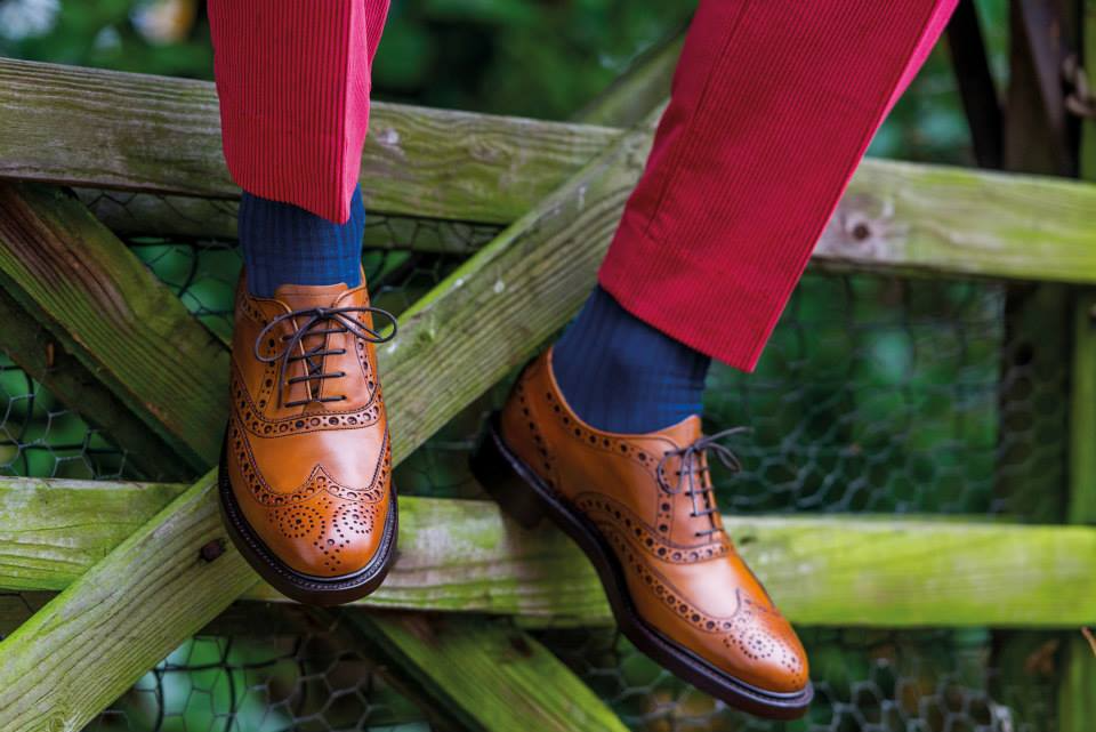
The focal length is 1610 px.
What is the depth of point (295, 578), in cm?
91.7
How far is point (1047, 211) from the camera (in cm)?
127.8
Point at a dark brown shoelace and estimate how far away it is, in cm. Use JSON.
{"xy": [321, 348], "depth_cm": 95.5}
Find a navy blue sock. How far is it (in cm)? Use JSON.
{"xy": [626, 370], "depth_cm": 102.8}
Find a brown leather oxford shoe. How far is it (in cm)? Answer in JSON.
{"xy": [647, 543], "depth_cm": 103.6}
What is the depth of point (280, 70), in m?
0.878
